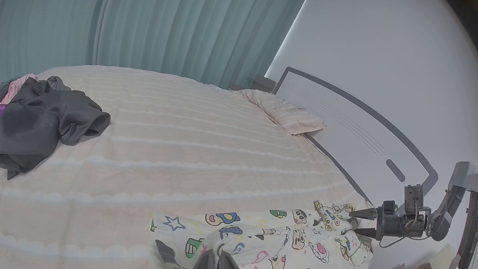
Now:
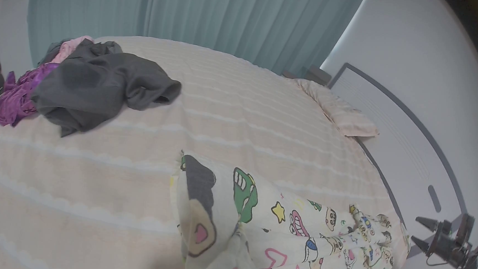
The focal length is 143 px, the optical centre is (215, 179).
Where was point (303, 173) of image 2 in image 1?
[238, 180]
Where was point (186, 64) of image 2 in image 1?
[125, 91]
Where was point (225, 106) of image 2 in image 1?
[156, 128]
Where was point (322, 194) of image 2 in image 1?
[266, 196]
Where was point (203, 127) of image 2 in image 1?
[129, 153]
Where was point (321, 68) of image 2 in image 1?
[265, 76]
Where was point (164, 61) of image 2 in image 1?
[104, 91]
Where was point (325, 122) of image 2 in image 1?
[270, 126]
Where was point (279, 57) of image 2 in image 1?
[225, 72]
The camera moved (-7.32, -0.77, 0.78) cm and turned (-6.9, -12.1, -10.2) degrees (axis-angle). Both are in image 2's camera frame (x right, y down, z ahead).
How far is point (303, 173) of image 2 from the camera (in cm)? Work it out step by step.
Same point in image 1: (238, 180)
Lens distortion: too large to triangulate
Estimated depth ≈ 27.8 cm
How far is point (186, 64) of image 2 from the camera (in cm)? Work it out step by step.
Same point in image 1: (125, 91)
Lens distortion: too large to triangulate
Estimated depth ≈ 44.8 cm
